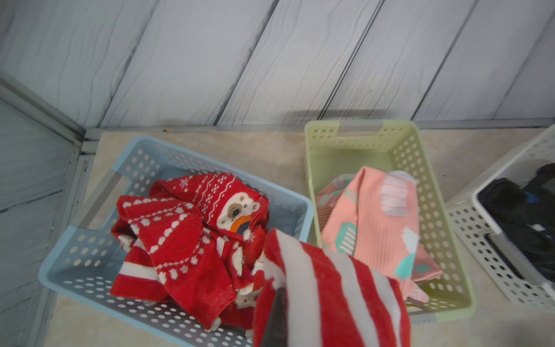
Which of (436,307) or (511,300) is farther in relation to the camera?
(511,300)

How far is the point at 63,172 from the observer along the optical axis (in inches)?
14.89

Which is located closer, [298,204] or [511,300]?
[298,204]

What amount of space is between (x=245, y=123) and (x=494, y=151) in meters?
0.578

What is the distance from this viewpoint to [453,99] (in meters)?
0.420

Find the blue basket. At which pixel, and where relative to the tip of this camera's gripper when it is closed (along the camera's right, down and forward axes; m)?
(90, 255), offset (-0.279, 0.045, 0.183)

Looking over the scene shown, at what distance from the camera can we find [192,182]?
301 millimetres

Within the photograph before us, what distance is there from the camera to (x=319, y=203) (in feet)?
1.084

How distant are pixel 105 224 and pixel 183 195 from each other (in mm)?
118

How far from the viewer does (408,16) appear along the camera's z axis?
271mm

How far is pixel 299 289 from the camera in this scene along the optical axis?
0.073m

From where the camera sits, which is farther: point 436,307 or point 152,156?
point 152,156

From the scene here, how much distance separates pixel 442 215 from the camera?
11.77 inches

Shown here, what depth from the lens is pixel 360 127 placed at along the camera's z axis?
33.5 cm

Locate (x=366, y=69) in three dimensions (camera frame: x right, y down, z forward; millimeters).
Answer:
(142, -186, 337)

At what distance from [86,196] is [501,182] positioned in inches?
28.33

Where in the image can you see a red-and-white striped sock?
[327, 294]

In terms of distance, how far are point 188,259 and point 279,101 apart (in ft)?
0.980

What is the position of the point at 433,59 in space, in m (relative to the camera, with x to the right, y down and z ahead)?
(0.255, -0.200, 0.333)
